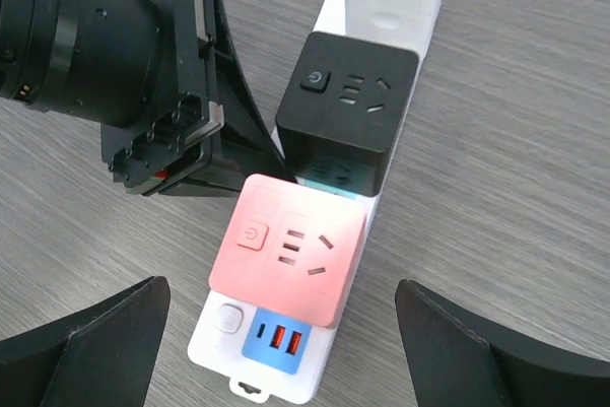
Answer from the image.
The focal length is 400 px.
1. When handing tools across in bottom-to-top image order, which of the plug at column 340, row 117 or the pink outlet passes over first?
The pink outlet.
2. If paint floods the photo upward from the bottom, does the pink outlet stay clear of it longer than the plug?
No.
